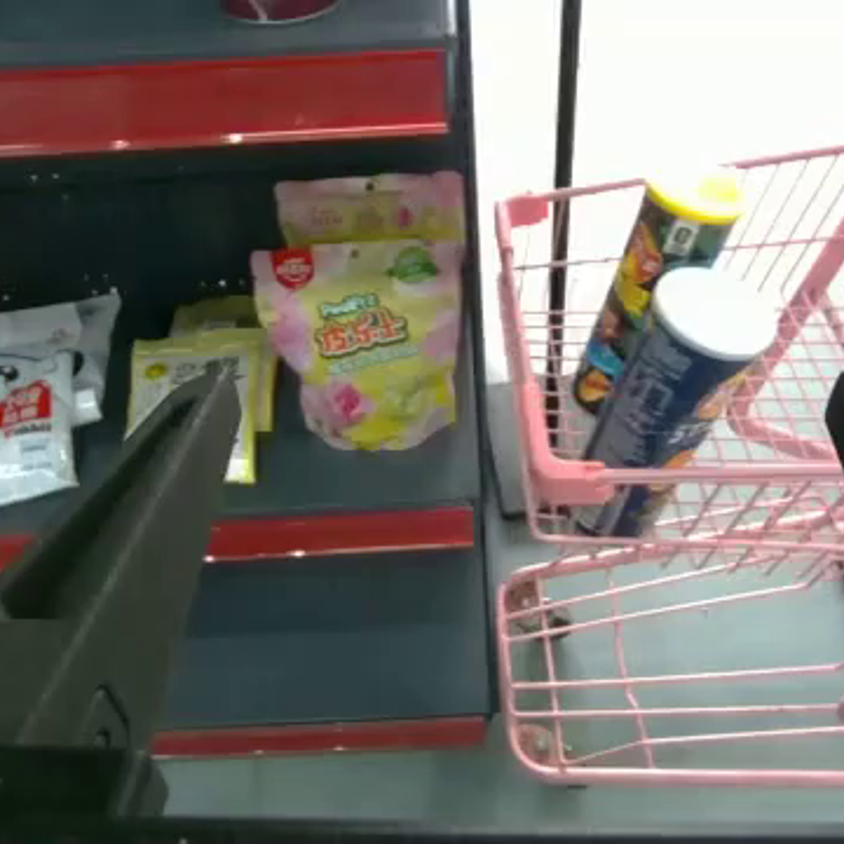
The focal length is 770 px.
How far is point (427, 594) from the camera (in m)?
1.052
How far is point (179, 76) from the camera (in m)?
0.374
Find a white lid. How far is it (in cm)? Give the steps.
Position in the image: (716, 315)
Edges: (658, 286), (769, 341)
Apparent size = √((769 − 658)² + (341 − 286)²) = 124 px
True size ≈ 6.5 cm
Distance = focal length × true size / apparent size = 770 × 6.5 / 124 = 40.4 cm
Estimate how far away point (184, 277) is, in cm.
84.3
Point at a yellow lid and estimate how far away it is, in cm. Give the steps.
Position in the image: (699, 198)
Edges: (650, 195), (742, 195)
Apparent size = 742 − 650 = 92 px
True size ≈ 5.7 cm
Distance = focal length × true size / apparent size = 770 × 5.7 / 92 = 47.7 cm
